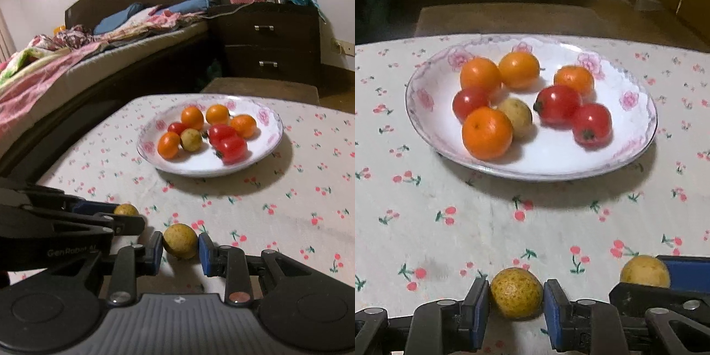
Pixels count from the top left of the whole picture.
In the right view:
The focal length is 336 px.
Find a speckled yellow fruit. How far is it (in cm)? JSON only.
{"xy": [516, 299], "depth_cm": 14.4}
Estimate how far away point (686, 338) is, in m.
0.080
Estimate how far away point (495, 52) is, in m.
0.280
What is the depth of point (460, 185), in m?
0.213
